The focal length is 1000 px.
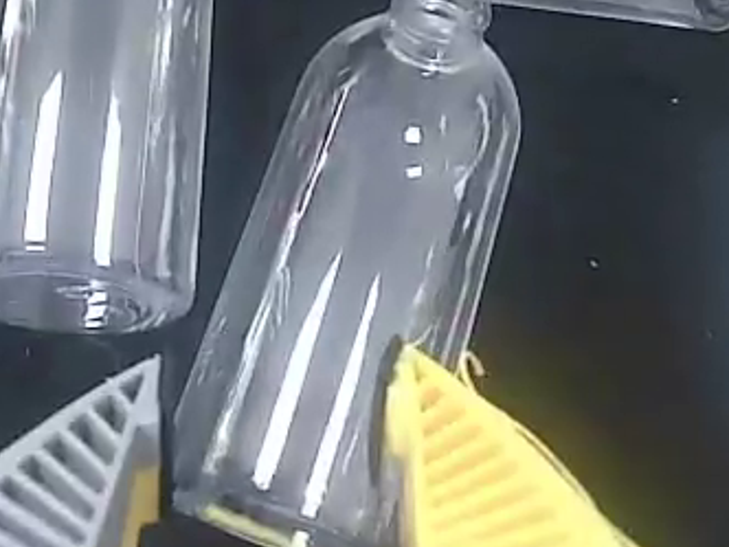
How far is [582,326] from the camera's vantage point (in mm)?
204

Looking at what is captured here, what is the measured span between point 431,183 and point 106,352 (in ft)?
0.217

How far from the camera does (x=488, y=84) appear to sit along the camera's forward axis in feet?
0.605

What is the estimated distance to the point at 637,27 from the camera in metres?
0.234

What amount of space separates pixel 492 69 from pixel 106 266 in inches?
3.24

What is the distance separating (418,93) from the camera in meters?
0.179

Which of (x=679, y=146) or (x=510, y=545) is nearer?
(x=510, y=545)

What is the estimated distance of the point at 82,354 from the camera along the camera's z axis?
17.8 centimetres

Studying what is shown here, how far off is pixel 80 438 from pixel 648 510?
120mm

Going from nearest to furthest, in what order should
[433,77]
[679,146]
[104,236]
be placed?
[104,236], [433,77], [679,146]

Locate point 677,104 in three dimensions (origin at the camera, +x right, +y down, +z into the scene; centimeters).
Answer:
(6.9, -3.8, 22.8)

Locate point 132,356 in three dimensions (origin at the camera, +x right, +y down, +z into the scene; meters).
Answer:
(-0.042, 0.015, 0.180)

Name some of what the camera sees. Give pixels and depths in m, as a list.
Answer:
- bare bottle (363, 222): 0.170 m

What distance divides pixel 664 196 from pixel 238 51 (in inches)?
3.77

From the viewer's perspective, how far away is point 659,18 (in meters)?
0.218

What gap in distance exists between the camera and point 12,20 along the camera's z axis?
16.5cm

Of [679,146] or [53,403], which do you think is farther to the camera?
[679,146]

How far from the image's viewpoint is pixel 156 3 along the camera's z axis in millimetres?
168
